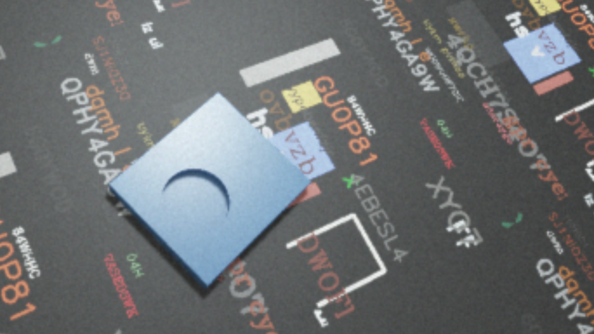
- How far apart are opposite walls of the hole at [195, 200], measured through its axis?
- About 48 mm
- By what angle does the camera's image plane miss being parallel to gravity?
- About 63 degrees
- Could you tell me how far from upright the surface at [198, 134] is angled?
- About 90 degrees
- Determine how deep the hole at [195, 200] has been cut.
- About 7 mm
